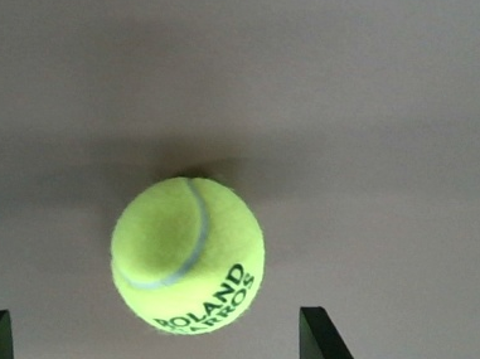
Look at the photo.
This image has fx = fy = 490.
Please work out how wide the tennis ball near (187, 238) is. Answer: Best guess: 62 mm.
